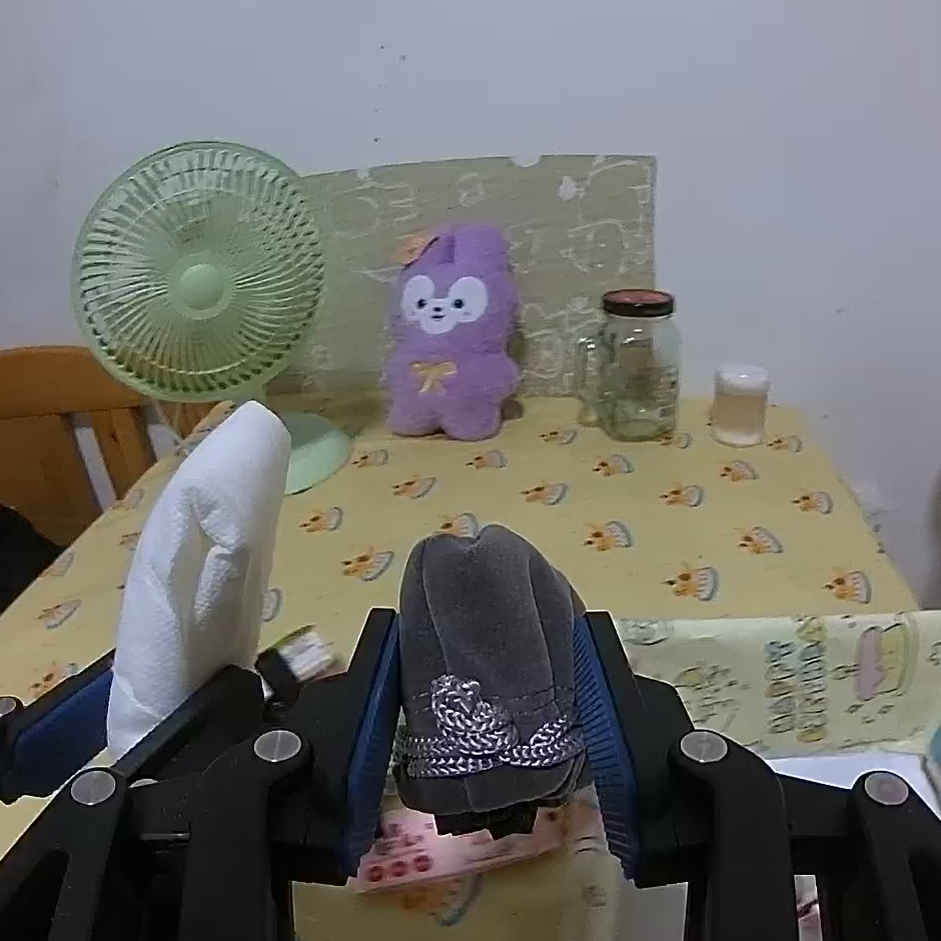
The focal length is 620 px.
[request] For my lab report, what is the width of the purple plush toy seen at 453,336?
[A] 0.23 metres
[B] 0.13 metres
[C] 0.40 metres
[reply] [B] 0.13 metres
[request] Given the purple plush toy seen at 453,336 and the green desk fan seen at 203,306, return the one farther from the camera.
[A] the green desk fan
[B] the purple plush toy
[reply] [B] the purple plush toy
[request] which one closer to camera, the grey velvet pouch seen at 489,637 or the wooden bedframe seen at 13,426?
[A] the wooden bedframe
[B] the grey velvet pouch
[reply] [B] the grey velvet pouch
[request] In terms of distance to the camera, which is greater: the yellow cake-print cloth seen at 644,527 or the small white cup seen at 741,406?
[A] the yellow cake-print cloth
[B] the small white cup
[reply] [B] the small white cup
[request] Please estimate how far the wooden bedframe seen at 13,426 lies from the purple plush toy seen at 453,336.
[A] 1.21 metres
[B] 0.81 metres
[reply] [B] 0.81 metres
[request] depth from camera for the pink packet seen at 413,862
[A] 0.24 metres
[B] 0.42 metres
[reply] [A] 0.24 metres
